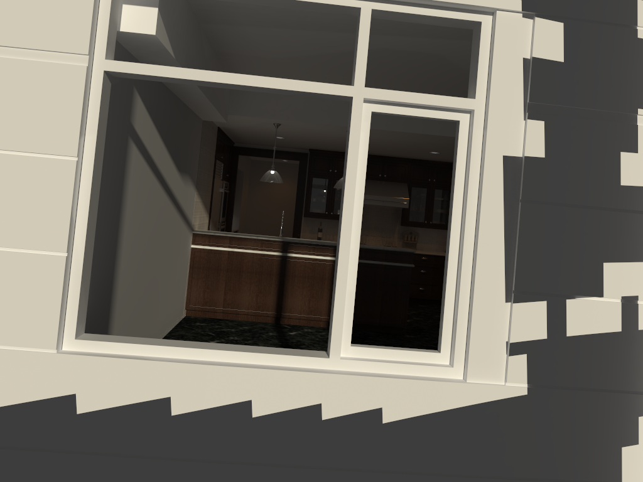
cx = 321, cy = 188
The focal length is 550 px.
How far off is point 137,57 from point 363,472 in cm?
315

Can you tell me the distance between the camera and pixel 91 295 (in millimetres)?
3620

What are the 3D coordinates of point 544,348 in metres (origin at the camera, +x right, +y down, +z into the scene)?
(1.30, 0.93, 3.24)

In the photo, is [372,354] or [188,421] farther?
[372,354]

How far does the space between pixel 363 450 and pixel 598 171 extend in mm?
2130

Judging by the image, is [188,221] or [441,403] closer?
[441,403]

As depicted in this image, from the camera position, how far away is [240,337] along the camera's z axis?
620 cm

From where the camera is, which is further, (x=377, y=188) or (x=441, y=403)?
(x=377, y=188)

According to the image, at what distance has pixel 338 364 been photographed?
3222mm

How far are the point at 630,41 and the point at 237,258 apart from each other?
5.04 meters

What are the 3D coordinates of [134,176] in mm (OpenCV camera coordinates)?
(-1453, -98, 4299)

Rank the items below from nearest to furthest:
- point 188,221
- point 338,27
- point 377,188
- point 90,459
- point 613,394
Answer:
point 90,459, point 613,394, point 338,27, point 188,221, point 377,188

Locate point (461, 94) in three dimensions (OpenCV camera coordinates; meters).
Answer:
(1.64, -1.10, 6.49)

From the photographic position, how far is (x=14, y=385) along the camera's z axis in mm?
3029

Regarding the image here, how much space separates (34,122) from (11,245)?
2.26ft

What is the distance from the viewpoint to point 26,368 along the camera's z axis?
3.04 meters

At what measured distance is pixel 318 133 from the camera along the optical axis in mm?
7960

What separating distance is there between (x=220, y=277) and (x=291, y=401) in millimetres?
4059

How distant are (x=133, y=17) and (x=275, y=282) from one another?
14.1ft

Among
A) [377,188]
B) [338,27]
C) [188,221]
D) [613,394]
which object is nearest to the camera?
[613,394]

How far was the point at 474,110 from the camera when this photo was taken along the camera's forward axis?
3.33 metres

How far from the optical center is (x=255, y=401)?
10.2 ft

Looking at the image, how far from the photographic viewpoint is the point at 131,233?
172 inches
